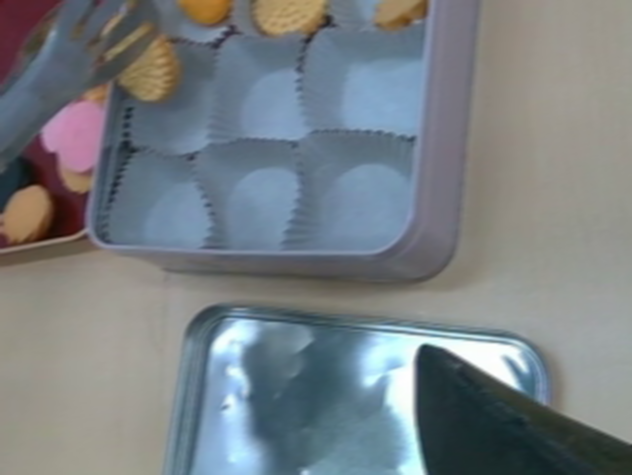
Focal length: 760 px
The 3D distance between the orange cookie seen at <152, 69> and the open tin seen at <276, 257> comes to 137 millimetres.
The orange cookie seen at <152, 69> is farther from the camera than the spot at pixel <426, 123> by 76 millimetres.
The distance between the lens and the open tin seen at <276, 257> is 342 millimetres.
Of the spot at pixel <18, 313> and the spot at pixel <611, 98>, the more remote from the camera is the spot at pixel <18, 313>.
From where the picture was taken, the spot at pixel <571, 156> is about 349 millimetres away.
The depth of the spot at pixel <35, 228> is 458 millimetres.
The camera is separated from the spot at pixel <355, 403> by 362 millimetres.
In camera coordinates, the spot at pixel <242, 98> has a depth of 417 millimetres.
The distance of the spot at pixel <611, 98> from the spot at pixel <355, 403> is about 177 millimetres.
